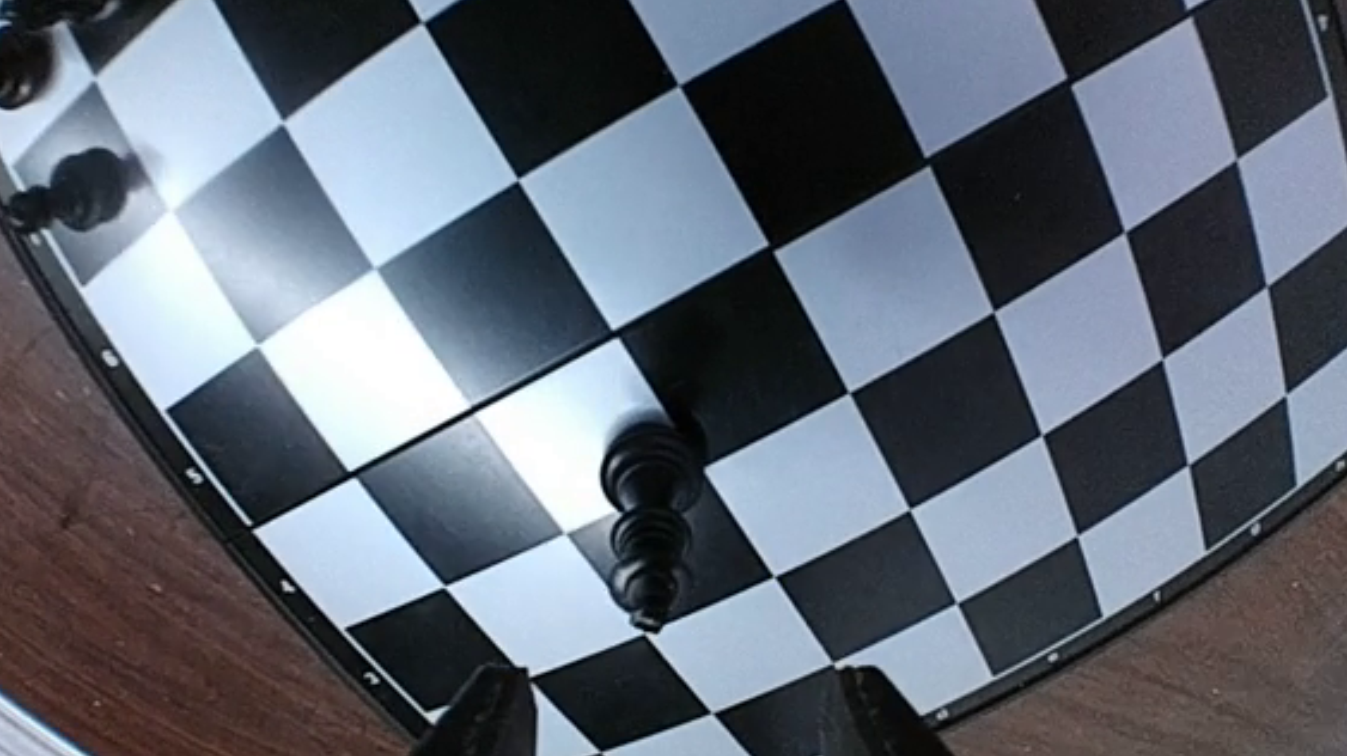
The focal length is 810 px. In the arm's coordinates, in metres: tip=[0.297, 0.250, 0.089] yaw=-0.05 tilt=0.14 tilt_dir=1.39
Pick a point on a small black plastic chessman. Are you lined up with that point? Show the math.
Small black plastic chessman: pixel (656, 467)
Where the gripper would land: (672, 559)
Gap right in the picture: about -0.002 m
Gap up in the picture: about 0.006 m
Picture right, in the arm's axes = (cos(yaw), sin(yaw)) = (cos(-0.05), sin(-0.05)) = (0.999, -0.050)
Picture up, in the arm's axes = (-sin(yaw), cos(yaw)) = (0.050, 0.999)
Move = gap right * picture right + gap up * picture up = -0.002 * (0.999, -0.050) + 0.006 * (0.050, 0.999) = (-0.002, 0.006) m
Target = tip + move = (0.297, 0.250) + (-0.002, 0.006) = (0.295, 0.256) m
Distance to move = sqrt((-0.002)^2 + 0.006^2) = 0.006 m
Lined up (within 0.02 m)? 0.006 < 0.02, so yes
